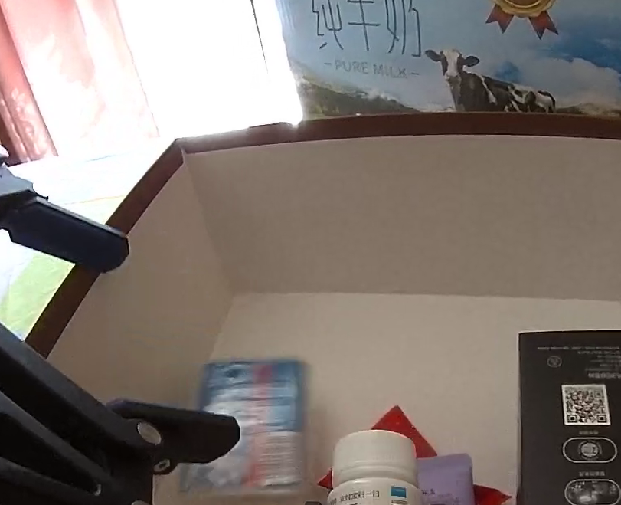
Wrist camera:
From the lens, the blue milk carton @ column 469, row 23 is about 33 cm away.
The vector from the black carton @ column 591, row 441 to the blue milk carton @ column 469, row 23 has a length of 26 cm.
Along the camera's viewing axis, the spot at column 170, row 228 is 29 cm out.
The camera is separated from the black carton @ column 591, row 441 by 15 cm.
